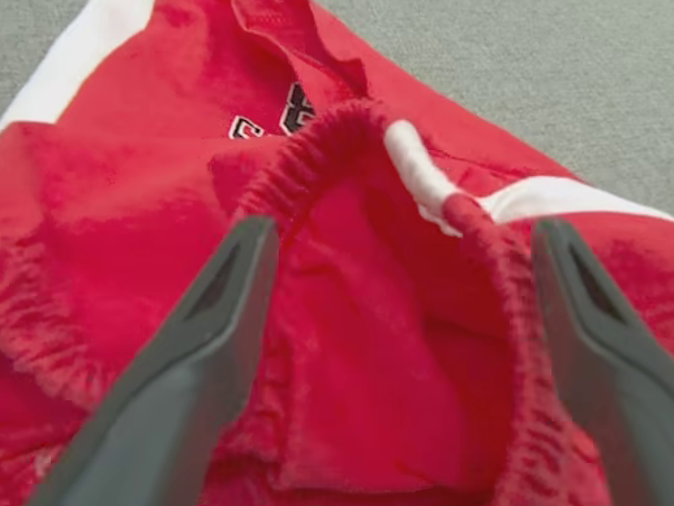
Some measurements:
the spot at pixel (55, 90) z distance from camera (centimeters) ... 17
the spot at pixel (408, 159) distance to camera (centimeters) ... 12
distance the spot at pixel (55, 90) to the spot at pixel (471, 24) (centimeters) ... 18
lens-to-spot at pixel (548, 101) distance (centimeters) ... 25
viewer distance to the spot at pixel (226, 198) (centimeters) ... 13
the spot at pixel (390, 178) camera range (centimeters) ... 13
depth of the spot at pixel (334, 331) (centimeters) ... 13
